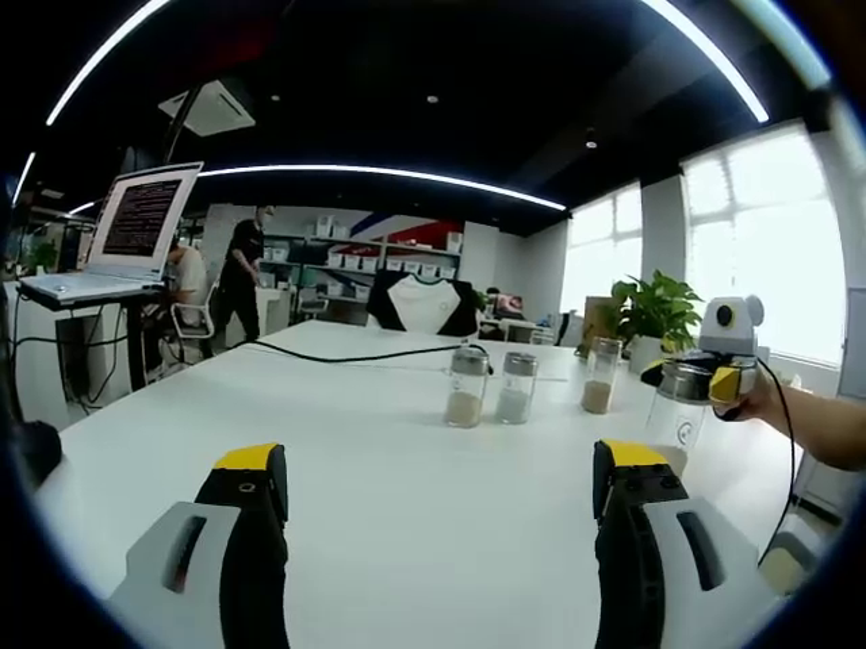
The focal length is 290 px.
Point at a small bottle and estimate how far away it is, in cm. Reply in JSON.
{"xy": [470, 364], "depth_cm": 32.2}
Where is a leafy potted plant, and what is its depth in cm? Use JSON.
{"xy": [656, 314], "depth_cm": 75.7}
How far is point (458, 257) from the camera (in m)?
5.046
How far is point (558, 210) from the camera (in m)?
4.059
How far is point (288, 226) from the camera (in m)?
4.679
